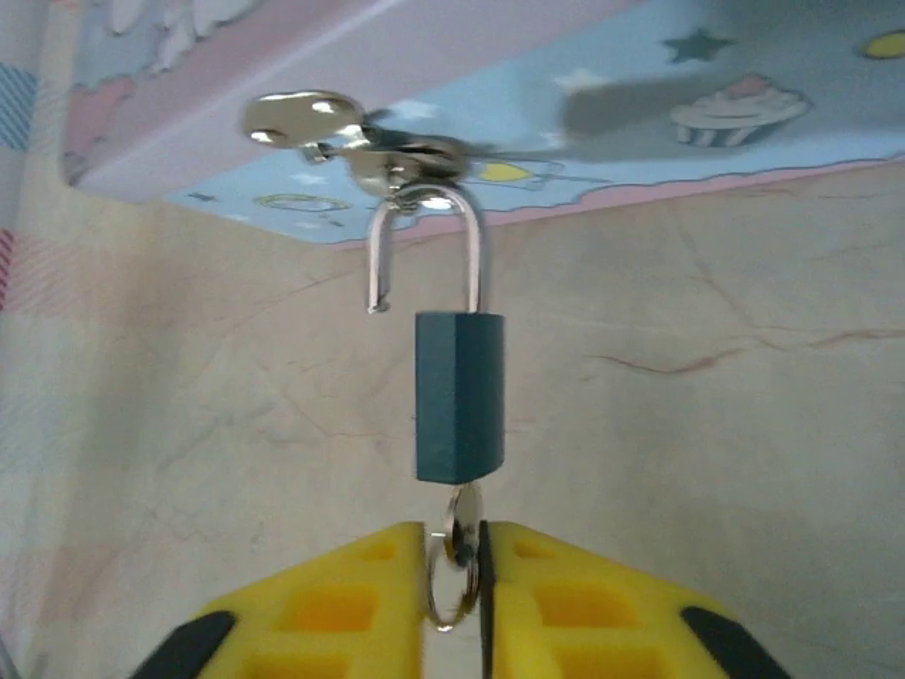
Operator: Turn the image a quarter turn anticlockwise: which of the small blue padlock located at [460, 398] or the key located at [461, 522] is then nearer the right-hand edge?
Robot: the key
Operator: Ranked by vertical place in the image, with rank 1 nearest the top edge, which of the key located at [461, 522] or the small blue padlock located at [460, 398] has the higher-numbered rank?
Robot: the key
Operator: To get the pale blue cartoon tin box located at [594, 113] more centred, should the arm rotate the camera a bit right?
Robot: yes
